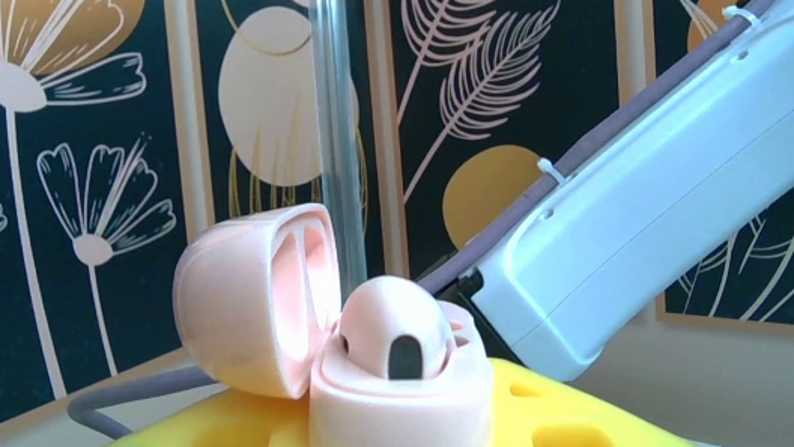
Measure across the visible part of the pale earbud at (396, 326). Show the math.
Physical span ≈ 1.3 cm
Edges: (396, 277), (396, 378)
Apparent span = 378 − 277 = 101 px
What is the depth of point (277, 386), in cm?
7.2
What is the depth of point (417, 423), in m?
0.06
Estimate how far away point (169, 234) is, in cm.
67.5
